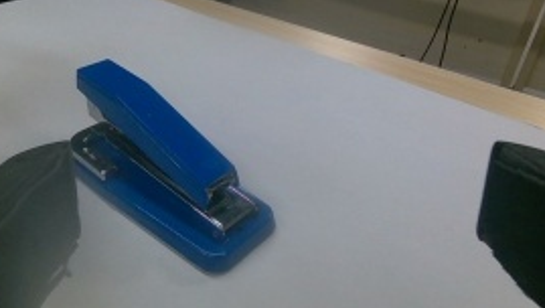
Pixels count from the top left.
The distance separating the stapler near (165,169) and the spot at pixel (71,296) is roughly 7 cm.
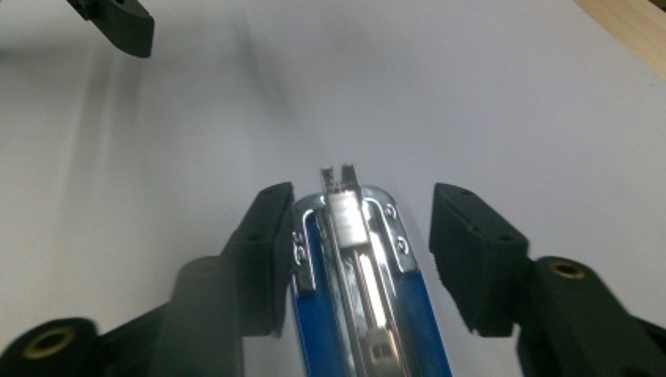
The distance separating the spot at pixel (495,46) and the spot at pixel (506,80) is roughly 4 cm.
